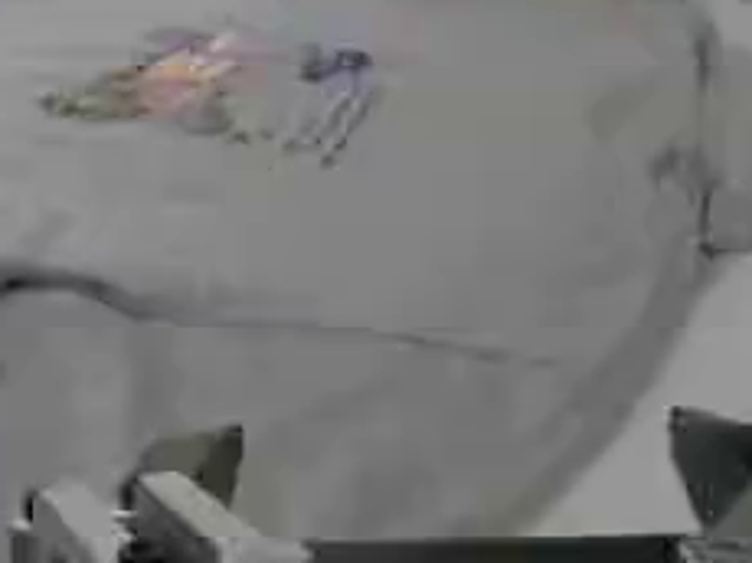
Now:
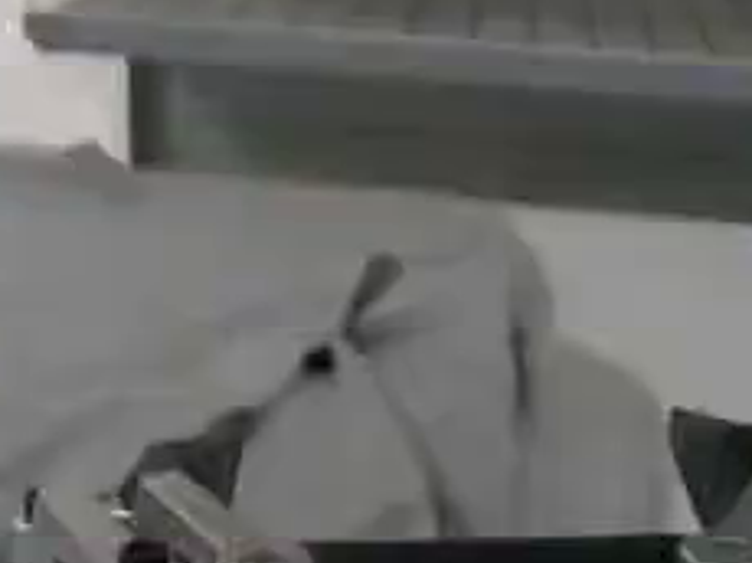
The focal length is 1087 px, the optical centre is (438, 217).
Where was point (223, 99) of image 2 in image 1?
out of view
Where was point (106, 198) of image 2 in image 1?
out of view
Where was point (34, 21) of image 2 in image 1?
out of view
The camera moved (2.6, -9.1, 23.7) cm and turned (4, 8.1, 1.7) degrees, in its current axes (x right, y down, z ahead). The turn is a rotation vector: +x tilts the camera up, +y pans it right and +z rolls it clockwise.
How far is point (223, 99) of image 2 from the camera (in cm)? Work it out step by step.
In image 1: out of view, so can't triangulate
Estimated depth ≈ 141.0 cm
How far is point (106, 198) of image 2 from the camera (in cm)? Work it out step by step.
In image 1: out of view, so can't triangulate
Estimated depth ≈ 46.3 cm
